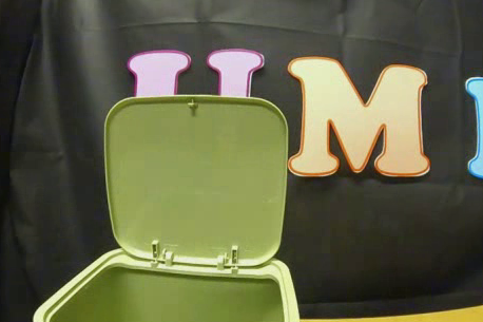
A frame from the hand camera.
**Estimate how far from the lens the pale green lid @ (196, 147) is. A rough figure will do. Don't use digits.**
thirty-one centimetres

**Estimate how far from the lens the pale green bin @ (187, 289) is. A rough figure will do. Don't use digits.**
thirty-five centimetres

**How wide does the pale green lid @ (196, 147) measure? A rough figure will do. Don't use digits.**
eighteen centimetres

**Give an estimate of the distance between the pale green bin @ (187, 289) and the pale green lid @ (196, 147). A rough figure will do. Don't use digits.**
eighteen centimetres

